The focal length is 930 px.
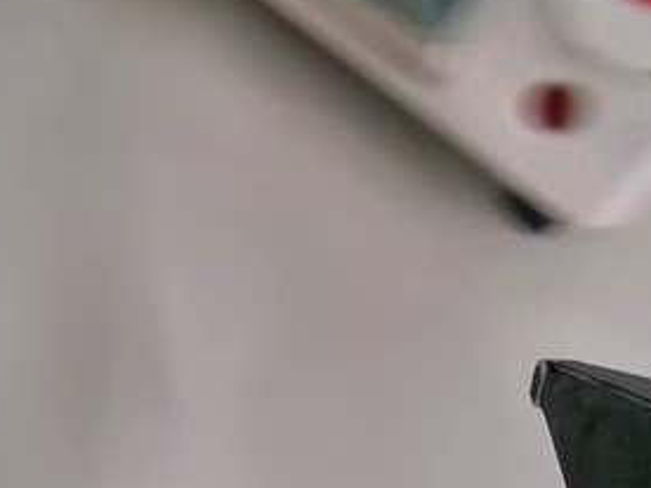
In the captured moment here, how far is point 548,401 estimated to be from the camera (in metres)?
0.11

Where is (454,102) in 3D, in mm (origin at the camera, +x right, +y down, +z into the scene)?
(34, -39, 269)

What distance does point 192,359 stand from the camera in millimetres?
210

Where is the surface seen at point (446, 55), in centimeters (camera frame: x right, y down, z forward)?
(3.2, -5.1, 26.5)

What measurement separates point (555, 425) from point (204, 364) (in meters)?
0.12

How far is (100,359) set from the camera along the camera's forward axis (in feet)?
0.66

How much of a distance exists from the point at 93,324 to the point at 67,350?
0.41 inches

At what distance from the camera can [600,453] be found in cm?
9.5

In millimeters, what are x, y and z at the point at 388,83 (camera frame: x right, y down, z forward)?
(17, -45, 275)

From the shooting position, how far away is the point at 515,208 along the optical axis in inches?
12.23

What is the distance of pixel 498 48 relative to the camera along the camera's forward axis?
258 mm

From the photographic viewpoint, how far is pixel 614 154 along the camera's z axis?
10.06 inches

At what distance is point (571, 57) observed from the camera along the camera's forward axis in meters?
0.25

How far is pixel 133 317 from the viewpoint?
0.21 metres
